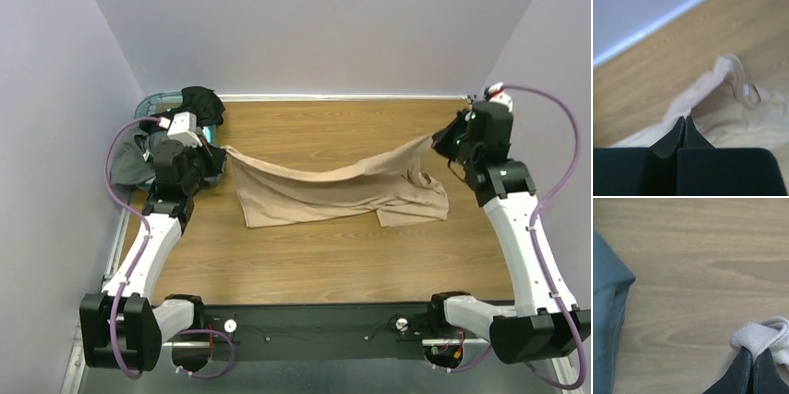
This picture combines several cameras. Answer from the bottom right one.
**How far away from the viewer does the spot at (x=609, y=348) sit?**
26.6 cm.

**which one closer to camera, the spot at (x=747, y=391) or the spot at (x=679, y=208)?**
The spot at (x=747, y=391).

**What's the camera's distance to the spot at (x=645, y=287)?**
37.0 cm.

